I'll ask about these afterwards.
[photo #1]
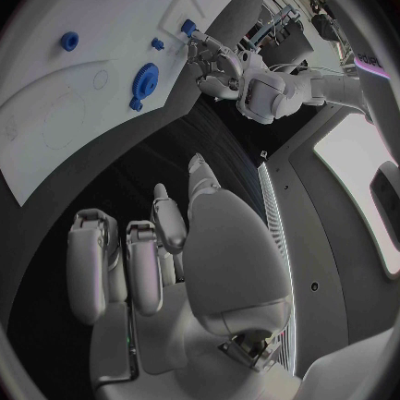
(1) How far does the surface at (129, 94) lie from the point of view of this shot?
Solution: 17 cm
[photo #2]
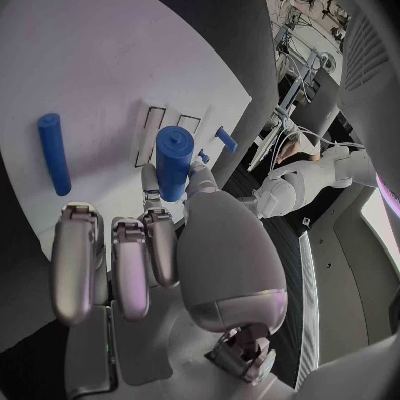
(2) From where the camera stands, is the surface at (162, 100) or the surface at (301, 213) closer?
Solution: the surface at (162, 100)
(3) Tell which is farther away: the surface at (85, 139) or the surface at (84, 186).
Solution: the surface at (84, 186)
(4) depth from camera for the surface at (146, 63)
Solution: 8 cm
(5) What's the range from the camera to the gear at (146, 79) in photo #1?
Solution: 17 cm
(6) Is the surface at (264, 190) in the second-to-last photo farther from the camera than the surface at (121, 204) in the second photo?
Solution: yes
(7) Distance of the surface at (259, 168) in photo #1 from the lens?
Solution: 305 cm
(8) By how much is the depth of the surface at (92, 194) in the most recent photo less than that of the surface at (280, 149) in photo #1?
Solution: 257 cm
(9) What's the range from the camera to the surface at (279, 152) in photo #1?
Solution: 268 cm
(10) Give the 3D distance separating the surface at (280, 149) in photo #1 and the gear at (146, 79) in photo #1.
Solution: 339 cm
